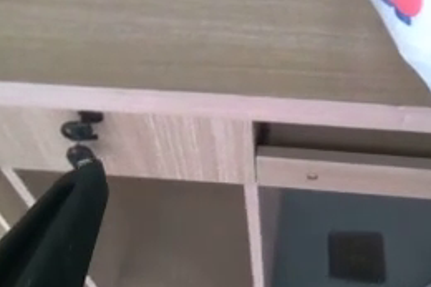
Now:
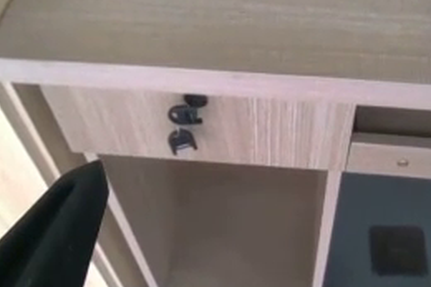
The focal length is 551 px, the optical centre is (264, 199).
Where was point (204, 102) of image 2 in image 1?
[100, 117]
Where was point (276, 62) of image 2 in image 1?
[162, 78]
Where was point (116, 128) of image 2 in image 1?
[21, 143]
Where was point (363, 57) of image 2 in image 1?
[252, 71]
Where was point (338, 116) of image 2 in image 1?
[237, 132]
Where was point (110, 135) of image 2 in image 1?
[16, 150]
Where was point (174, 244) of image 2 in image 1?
[124, 253]
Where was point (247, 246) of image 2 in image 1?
[198, 254]
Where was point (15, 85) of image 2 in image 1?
out of view
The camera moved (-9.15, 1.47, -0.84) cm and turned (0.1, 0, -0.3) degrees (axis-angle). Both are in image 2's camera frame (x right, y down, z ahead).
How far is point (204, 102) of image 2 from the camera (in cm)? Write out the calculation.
Same point in image 1: (100, 117)
Lens distortion: small
Corrected for the turn = (100, 117) rotated by (-0.1, 0, 0.3) degrees = (100, 117)
Shift in x = 100 - 204 = -104 px
Pixels from centre = 100 - 264 = -164 px
Depth = (focal length × move right - pixels from centre × move ahead) / shift = (551 × (-9.15) - (-164) × (-0.84)) / (-104) = (-5041.65 - 137.76) / (-104) = -5179.41 / (-104) = 49.8 cm
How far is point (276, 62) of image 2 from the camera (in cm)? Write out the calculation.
Same point in image 1: (162, 78)
Lens distortion: small
Corrected for the turn = (162, 78) rotated by (-0.1, 0, 0.3) degrees = (163, 78)
Shift in x = 163 - 276 = -113 px
Pixels from centre = 163 - 264 = -101 px
Depth = (focal length × move right - pixels from centre × move ahead) / shift = (551 × (-9.15) - (-101) × (-0.84)) / (-113) = (-5041.65 - 84.84) / (-113) = -5126.49 / (-113) = 45.4 cm
